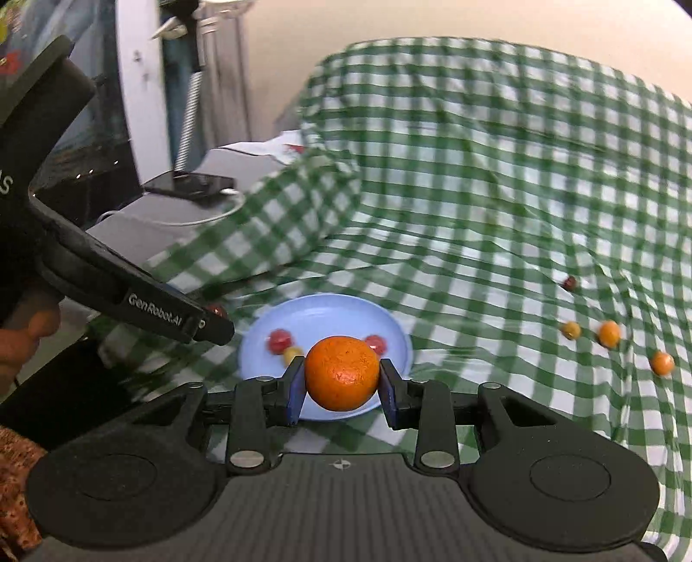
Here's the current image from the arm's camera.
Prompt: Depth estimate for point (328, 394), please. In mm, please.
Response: 126 mm

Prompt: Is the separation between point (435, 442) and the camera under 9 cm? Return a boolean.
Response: True

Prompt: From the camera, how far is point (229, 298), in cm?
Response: 45.2 cm

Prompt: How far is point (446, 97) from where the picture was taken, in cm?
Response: 58.1 cm

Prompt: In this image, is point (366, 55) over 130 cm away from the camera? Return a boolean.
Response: False

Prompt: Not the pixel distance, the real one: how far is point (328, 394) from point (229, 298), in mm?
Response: 364 mm

